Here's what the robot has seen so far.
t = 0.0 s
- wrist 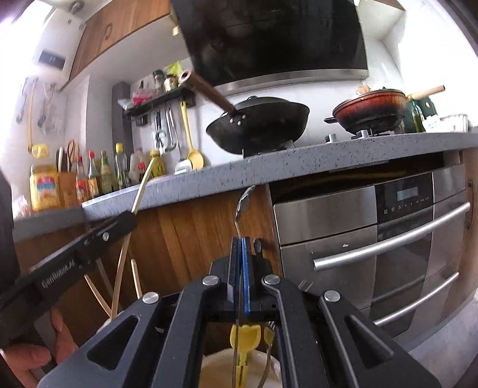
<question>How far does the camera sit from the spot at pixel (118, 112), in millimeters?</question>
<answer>Maybe 870 mm.</answer>
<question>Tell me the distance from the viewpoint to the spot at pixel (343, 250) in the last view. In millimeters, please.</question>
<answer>307 mm, roughly.</answer>
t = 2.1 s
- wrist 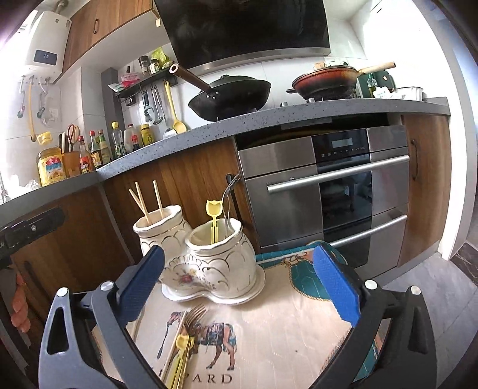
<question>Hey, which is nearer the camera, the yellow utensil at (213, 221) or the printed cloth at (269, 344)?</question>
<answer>The printed cloth is nearer the lens.</answer>
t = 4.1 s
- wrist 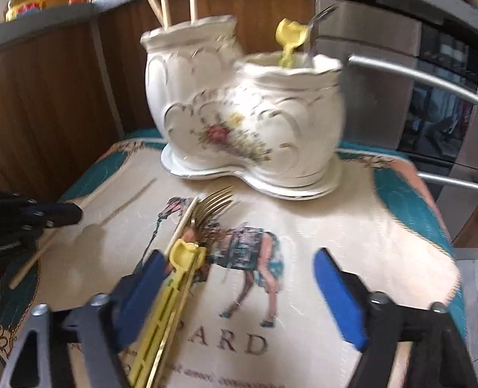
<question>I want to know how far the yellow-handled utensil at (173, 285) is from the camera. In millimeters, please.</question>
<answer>About 146 mm.</answer>
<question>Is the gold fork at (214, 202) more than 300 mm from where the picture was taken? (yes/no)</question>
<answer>no</answer>
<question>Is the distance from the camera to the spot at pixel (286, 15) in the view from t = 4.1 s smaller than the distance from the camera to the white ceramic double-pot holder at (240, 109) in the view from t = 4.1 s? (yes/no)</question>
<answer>no</answer>
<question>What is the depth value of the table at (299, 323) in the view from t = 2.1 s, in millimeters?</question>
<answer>It's 183 mm away.</answer>
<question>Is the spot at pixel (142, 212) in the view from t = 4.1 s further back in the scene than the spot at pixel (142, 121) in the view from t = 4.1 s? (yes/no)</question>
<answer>no</answer>
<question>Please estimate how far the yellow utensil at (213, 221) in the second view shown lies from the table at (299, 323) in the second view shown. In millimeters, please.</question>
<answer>Just about 191 mm.</answer>
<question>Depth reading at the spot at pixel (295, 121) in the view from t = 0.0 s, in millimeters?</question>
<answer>Around 526 mm.</answer>
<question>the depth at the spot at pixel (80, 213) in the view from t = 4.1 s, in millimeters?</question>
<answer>181 mm, roughly.</answer>
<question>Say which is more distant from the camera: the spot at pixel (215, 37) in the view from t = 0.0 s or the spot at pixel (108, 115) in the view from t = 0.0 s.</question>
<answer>It would be the spot at pixel (108, 115) in the view from t = 0.0 s.</answer>
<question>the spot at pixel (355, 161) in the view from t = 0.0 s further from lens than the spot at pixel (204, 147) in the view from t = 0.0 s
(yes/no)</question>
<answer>no</answer>
